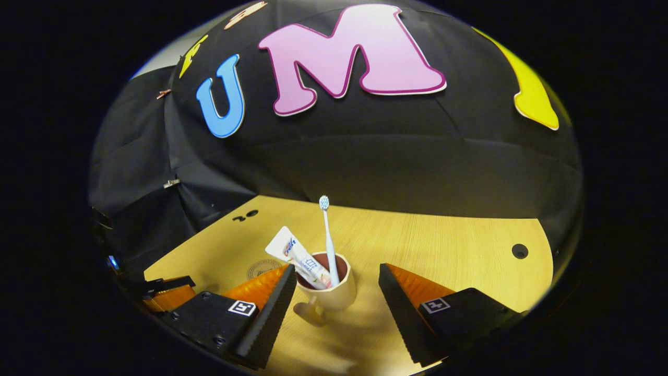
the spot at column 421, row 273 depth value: 23.1 cm
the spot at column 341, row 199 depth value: 48.1 cm
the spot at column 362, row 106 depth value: 27.3 cm
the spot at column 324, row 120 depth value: 32.4 cm
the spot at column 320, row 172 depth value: 44.0 cm
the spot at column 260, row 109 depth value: 35.8 cm
